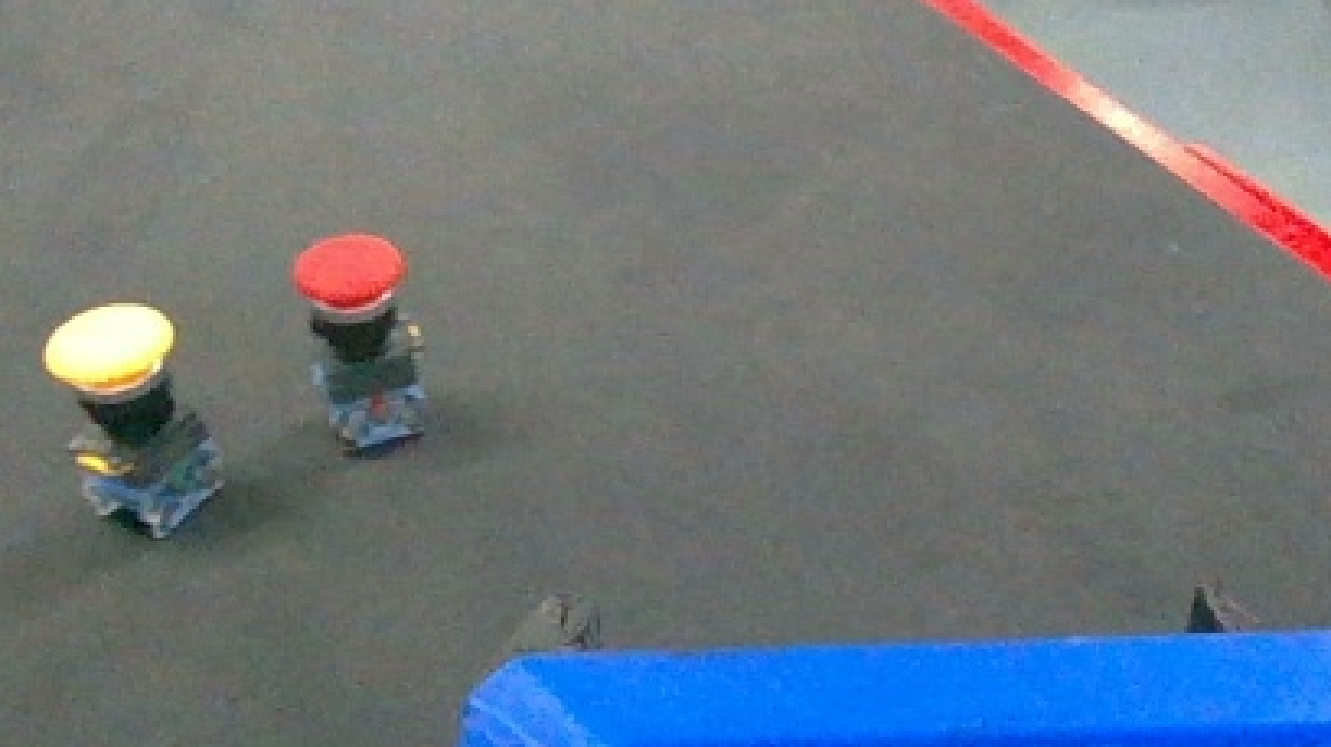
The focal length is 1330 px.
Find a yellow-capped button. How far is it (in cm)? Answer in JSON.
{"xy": [106, 350], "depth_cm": 43.4}
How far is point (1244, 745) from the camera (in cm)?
6.5
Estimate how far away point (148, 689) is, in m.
0.421
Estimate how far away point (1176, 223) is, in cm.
69.1
